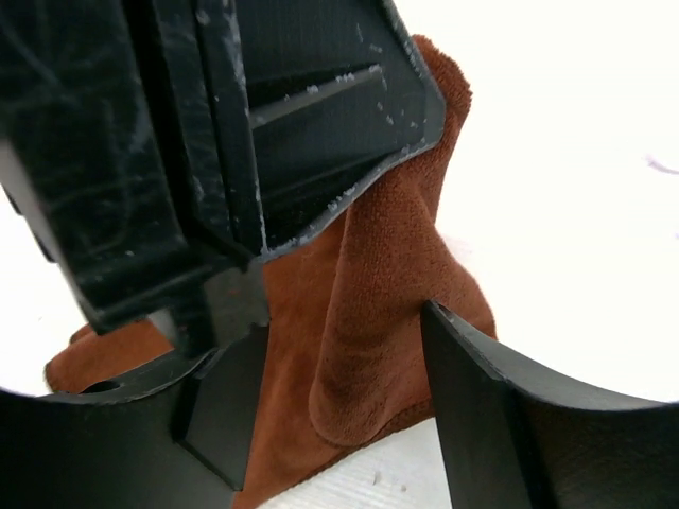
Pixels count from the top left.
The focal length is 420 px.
**Question:** Is 2 centimetres more than the distance from the fingertips to the brown cloth at pixel (345, 386)?
**Answer:** no

